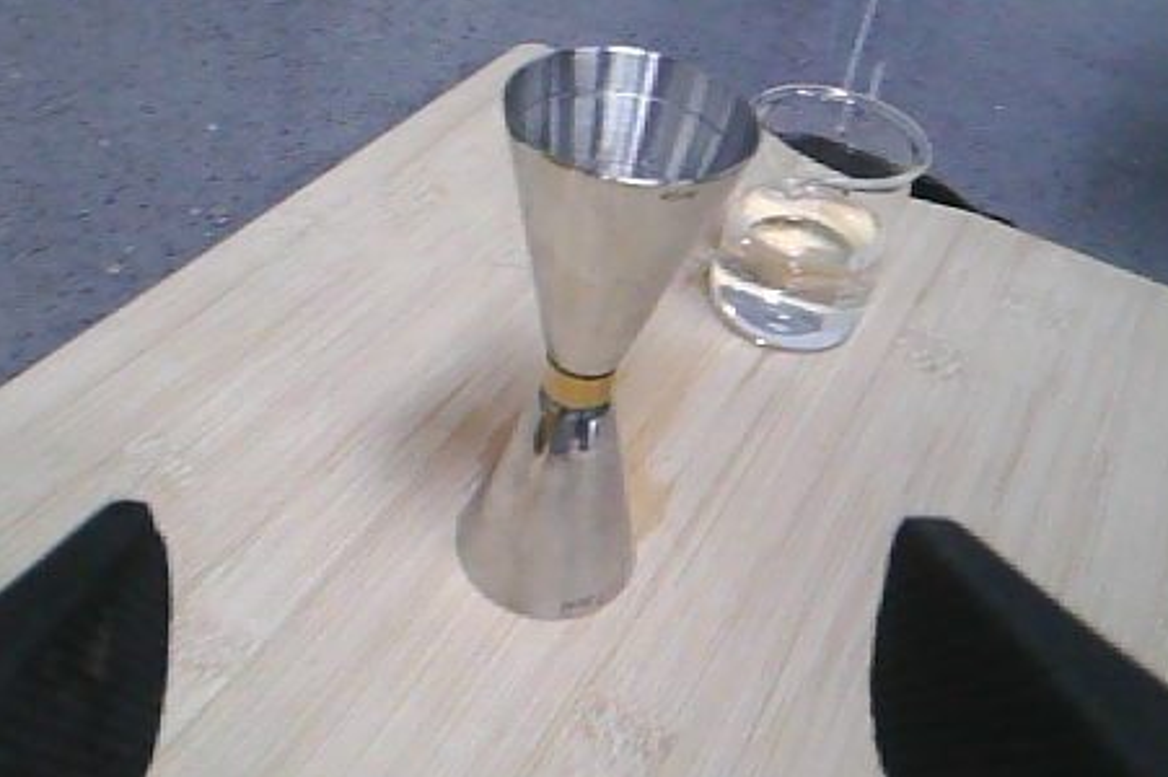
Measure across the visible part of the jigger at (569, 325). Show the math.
Actual span ~ 12.2 cm
Edge pixels: (489, 596), (650, 52)
Span in pixels = sqrt((650 - 489)**2 + (596 - 52)**2) = 567 px
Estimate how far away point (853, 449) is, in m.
0.33
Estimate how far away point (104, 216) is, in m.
0.40
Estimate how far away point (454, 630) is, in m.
0.27
